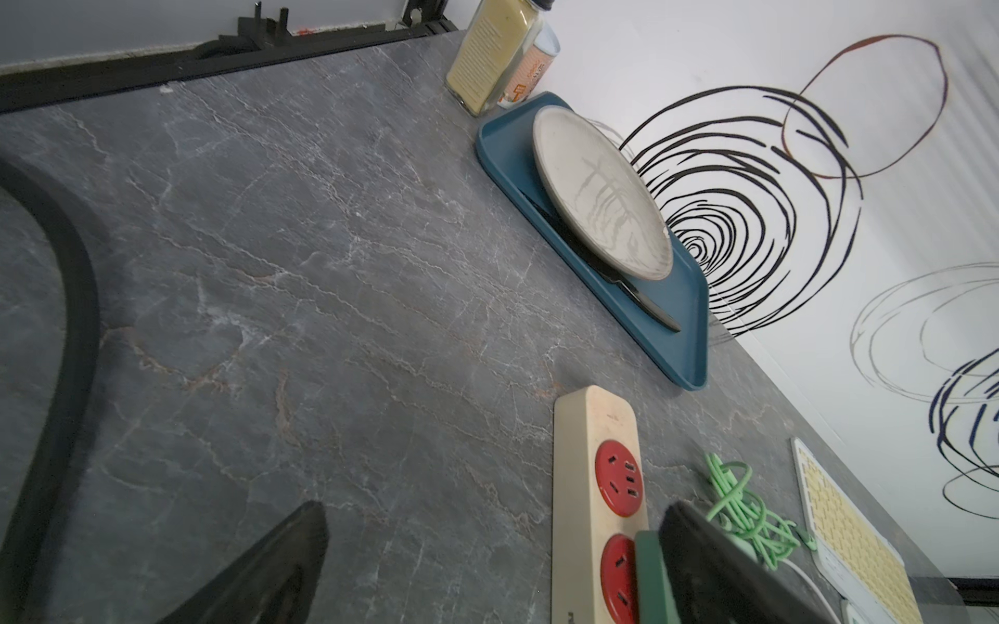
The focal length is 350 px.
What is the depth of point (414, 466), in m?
0.162
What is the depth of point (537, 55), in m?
0.324
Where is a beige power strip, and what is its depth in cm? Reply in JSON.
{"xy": [594, 588], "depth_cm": 15.7}
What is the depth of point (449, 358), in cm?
19.8
